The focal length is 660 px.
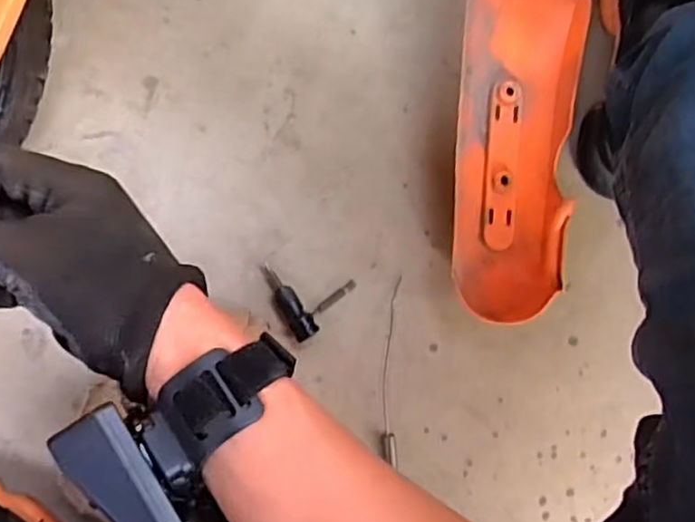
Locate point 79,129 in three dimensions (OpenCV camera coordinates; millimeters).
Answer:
(-228, -112, 565)

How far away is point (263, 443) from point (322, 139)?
36.2 centimetres

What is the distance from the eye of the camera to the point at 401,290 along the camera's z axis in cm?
59.2

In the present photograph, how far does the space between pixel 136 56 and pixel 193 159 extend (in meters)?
0.101

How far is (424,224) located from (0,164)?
365 mm

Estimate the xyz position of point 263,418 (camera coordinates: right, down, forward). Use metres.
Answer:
(-0.035, 0.066, 0.278)

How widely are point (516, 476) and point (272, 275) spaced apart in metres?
0.296

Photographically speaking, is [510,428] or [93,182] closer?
[93,182]

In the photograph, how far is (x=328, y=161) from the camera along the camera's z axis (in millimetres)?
589

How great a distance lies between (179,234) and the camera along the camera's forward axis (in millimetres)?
568

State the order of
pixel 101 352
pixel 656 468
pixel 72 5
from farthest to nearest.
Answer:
1. pixel 72 5
2. pixel 101 352
3. pixel 656 468

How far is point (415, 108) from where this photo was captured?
0.591m

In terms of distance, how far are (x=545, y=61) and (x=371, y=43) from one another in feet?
0.511

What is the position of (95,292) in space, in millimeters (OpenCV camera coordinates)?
(-106, 13, 282)

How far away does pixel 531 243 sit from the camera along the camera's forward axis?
1.938 feet

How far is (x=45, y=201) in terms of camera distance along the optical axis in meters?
0.311

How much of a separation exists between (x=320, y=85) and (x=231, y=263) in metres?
0.176

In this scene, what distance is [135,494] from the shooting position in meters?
0.281

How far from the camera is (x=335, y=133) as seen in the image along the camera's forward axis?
23.13 inches

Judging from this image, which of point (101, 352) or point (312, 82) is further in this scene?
point (312, 82)

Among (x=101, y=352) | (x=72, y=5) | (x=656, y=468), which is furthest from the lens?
(x=72, y=5)

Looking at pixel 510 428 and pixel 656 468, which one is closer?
pixel 656 468

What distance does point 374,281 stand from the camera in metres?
0.592
